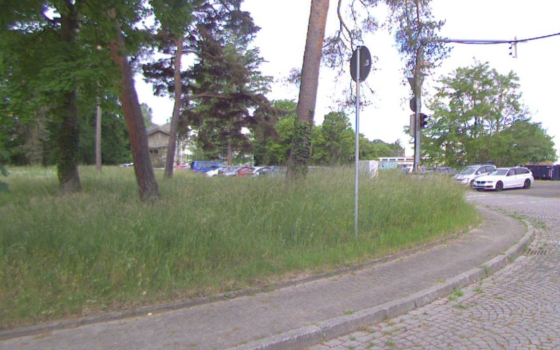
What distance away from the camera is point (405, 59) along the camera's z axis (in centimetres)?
1599

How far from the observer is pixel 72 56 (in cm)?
1555

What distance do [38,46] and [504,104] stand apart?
36.1 m

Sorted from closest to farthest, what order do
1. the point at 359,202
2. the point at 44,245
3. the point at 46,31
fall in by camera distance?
1. the point at 44,245
2. the point at 359,202
3. the point at 46,31

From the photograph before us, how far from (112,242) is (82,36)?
2987 millimetres

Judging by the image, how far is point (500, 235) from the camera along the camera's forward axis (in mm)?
9747

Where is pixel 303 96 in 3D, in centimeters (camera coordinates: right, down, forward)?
(70, -221, 1438)

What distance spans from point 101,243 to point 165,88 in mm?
27961

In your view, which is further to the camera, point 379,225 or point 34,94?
point 34,94

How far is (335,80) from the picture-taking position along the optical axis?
642 inches

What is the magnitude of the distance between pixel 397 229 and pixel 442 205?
2.60 m

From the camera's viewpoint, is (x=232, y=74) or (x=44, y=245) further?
(x=232, y=74)

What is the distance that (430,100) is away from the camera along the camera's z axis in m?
42.2

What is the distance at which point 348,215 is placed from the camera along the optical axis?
8.46 m

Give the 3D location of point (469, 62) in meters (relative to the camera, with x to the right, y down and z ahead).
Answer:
(16.76, -9.56, 41.39)

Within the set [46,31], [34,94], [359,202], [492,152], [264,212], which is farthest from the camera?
[492,152]

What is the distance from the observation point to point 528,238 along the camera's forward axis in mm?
10107

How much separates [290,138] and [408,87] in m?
4.23

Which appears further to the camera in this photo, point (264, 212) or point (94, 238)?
point (264, 212)

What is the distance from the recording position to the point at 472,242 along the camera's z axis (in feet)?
28.9

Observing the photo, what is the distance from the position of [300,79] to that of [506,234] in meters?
7.25

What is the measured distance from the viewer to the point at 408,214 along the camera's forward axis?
9539mm

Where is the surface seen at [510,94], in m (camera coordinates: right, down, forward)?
(21.13, -7.10, 42.46)
